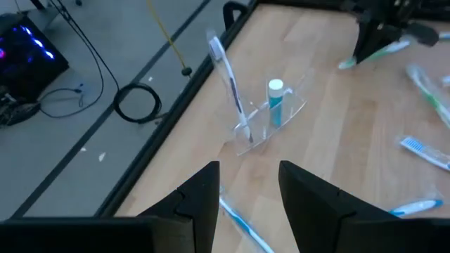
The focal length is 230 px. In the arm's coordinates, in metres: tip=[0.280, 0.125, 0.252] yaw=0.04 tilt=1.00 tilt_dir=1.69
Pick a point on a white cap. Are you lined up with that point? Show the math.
White cap: at (275, 83)
Spot straight below the gripper: below the image
Error right in the image ≈ 0.047 m
Error up in the image ≈ 0.217 m
Image right, in the arm's axes = (cos(yaw), sin(yaw)) = (cos(0.04), sin(0.04)) = (0.999, 0.040)
Image up, in the arm's axes = (-sin(yaw), cos(yaw)) = (-0.040, 0.999)
Move = error right · image right + error up · image up = 0.047 · (0.999, 0.040) + 0.217 · (-0.040, 0.999) = (0.038, 0.219) m
New position = tip + move = (0.280, 0.125) + (0.038, 0.219) = (0.318, 0.344) m
Distance to move = √(0.038² + 0.219²) = 0.222 m
Lined up (within 0.02 m)? 0.222 ≥ 0.02, so no
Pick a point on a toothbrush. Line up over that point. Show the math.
Toothbrush: at (430, 154)
Spot straight below the gripper: below the image
Error right in the image ≈ 0.277 m
Error up in the image ≈ 0.129 m
Image right, in the arm's axes = (cos(yaw), sin(yaw)) = (cos(0.04), sin(0.04)) = (0.999, 0.040)
Image up, in the arm's axes = (-sin(yaw), cos(yaw)) = (-0.040, 0.999)
Move = error right · image right + error up · image up = 0.277 · (0.999, 0.040) + 0.129 · (-0.040, 0.999) = (0.272, 0.140) m
New position = tip + move = (0.280, 0.125) + (0.272, 0.140) = (0.552, 0.265) m
Distance to move = √(0.272² + 0.140²) = 0.306 m
Already lined up (within 0.02 m)? 0.306 ≥ 0.02, so no
